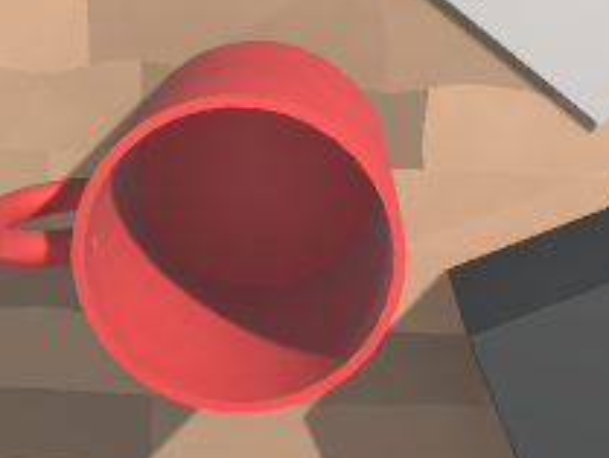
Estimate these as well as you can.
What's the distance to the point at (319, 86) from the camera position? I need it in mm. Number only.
344
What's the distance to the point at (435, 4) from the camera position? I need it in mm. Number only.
392
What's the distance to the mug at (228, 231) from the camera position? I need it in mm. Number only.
410
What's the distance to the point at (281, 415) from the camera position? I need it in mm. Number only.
432
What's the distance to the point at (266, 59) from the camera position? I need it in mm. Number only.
359
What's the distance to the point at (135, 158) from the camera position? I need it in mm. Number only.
397
